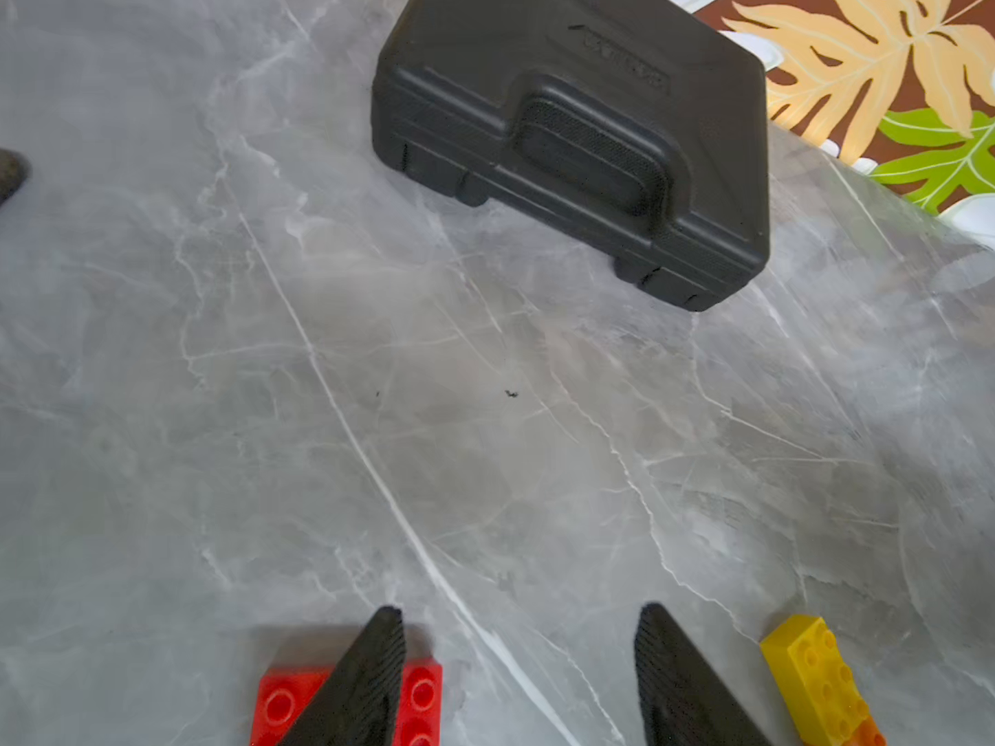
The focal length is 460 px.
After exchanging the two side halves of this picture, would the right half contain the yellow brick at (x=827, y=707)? no
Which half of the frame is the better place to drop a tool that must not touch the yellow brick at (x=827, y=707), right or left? left
